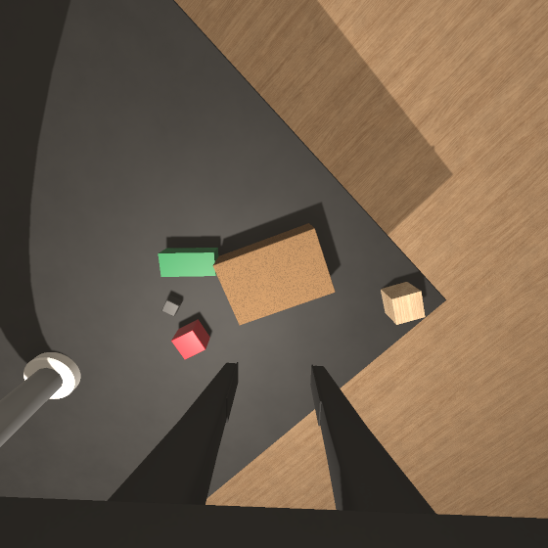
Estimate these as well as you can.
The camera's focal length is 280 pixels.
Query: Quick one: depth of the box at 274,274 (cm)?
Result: 42.7
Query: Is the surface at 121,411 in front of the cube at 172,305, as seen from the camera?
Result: No.
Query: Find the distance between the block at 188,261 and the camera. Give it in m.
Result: 0.440
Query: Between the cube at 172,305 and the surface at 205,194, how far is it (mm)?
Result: 192
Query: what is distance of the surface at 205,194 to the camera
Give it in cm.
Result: 44.8
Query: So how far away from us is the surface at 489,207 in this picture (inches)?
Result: 43.5
